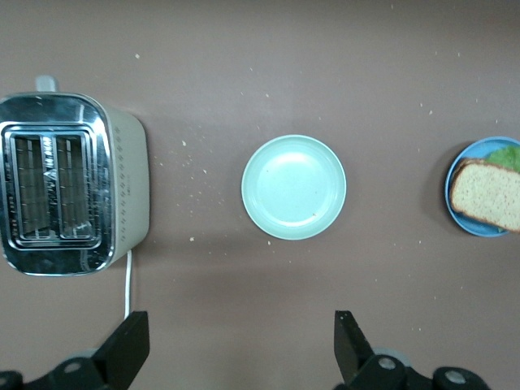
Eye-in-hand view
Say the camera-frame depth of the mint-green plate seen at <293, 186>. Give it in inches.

The mint-green plate seen at <293, 186> sits about 24.2 in away.

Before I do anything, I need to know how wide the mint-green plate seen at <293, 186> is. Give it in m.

Close to 0.201 m.

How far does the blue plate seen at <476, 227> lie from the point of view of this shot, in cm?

Looks like 63.3 cm.

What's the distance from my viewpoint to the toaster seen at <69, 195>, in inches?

17.3 in or so.

